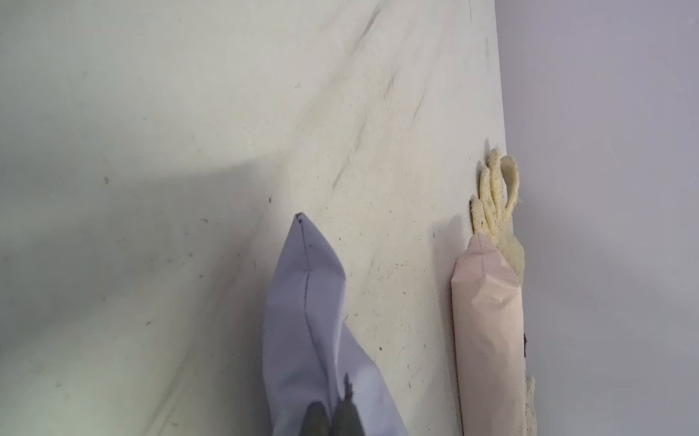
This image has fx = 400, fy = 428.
From the spot at x=113, y=412, how far is the pink sleeve located at x=491, y=358? Give it in m. Round it. Leave out the unit.
Answer:
0.26
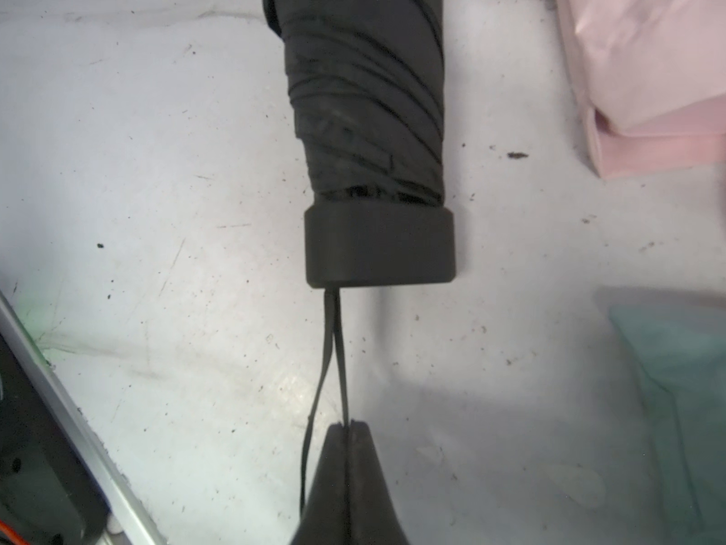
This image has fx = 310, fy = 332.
From the spot at x=554, y=22, how far is the spot at x=26, y=347? Give it in m. Round it. Leave out the unit.
Answer:
0.29
